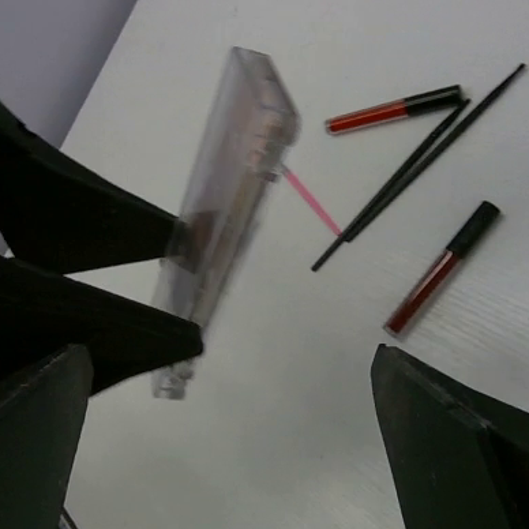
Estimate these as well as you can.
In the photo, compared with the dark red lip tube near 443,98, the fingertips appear lower.
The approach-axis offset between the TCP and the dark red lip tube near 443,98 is 26 centimetres.
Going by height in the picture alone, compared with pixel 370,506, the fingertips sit higher.
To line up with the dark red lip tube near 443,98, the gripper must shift right.
